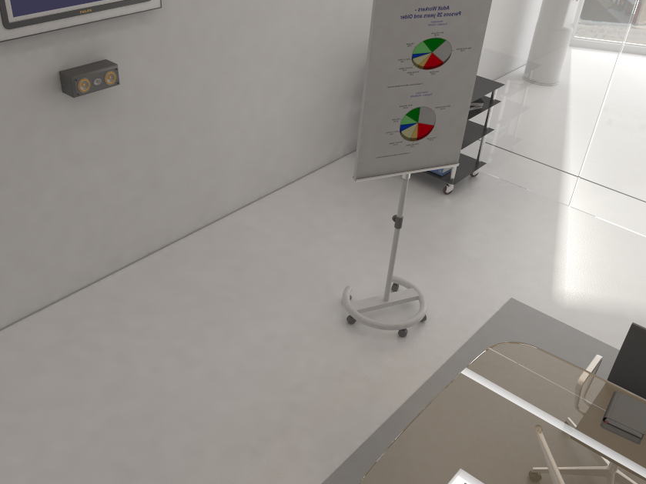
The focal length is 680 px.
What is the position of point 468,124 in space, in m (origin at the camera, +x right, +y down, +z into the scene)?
(1.25, -1.01, 5.91)

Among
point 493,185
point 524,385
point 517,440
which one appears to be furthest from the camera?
point 493,185

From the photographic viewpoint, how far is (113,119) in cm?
407

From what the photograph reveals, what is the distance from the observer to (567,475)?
101 inches

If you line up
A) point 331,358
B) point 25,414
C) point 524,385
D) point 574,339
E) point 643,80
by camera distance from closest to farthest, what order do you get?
point 524,385
point 25,414
point 331,358
point 574,339
point 643,80

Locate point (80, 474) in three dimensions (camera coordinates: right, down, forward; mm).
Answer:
(-1166, 1118, 3245)

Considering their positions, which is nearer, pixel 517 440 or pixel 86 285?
pixel 517 440

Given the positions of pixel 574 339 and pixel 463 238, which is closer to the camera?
pixel 574 339

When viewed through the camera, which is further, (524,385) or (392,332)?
(392,332)

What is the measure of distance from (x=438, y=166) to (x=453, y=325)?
108 centimetres

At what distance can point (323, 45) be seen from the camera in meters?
5.35

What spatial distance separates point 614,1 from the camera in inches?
194

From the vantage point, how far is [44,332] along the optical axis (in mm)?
4046

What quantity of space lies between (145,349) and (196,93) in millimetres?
1705

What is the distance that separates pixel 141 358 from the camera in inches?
154

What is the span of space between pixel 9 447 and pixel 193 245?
1952mm

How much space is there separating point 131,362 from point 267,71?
231 cm

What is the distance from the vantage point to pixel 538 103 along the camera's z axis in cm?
559

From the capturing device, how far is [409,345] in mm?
4185

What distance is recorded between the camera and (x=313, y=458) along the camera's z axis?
342 cm

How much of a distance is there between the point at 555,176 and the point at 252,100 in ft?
8.61

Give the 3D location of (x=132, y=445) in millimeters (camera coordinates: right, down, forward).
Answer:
(-962, 1025, 3409)

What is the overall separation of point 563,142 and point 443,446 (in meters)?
3.68
